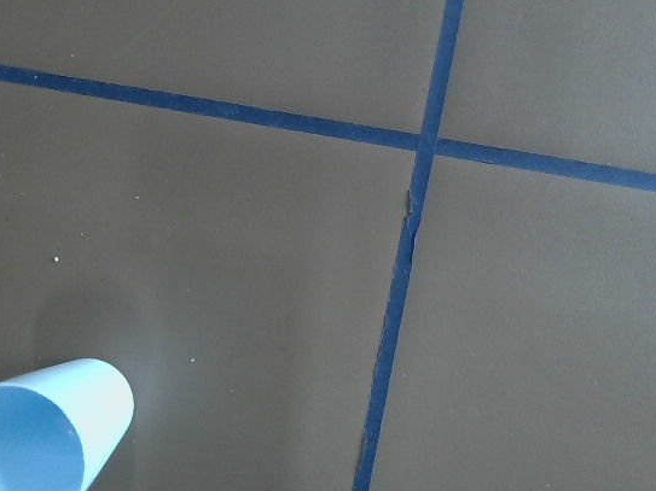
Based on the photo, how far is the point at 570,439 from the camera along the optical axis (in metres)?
0.339

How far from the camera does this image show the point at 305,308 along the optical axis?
34.2cm

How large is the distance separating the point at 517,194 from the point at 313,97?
0.133 meters

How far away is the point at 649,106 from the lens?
32.1 cm

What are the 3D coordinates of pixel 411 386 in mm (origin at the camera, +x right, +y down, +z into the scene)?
(50, 85, 342)

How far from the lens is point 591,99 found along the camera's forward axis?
32.3cm

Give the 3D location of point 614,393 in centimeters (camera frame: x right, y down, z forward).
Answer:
(16.8, 8.7, 33.5)

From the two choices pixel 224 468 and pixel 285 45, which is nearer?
pixel 285 45

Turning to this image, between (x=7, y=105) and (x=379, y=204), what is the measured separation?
240mm

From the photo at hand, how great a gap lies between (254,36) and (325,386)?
217mm

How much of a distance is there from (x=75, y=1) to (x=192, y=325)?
0.696 ft

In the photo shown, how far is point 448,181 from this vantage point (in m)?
0.331

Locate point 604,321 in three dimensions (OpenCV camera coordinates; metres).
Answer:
(0.162, 0.044, 0.332)

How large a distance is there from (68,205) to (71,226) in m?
0.013

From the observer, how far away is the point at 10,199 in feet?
1.139

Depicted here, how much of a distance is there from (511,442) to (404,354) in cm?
8.3

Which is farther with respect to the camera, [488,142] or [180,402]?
[180,402]

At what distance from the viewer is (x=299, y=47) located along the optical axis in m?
0.329

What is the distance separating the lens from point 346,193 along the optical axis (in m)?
0.335

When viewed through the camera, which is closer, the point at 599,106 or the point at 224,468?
the point at 599,106

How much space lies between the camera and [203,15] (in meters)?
0.331
